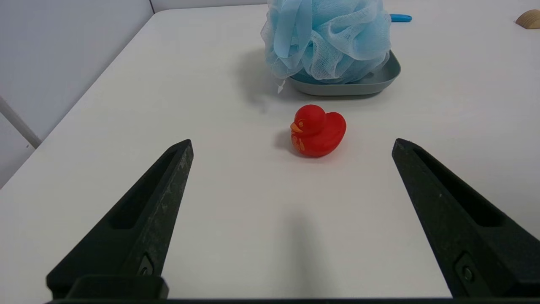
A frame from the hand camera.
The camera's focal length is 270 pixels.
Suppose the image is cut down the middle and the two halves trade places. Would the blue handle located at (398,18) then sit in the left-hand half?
Yes.
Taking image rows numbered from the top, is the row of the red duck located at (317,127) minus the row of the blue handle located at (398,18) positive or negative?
Positive.
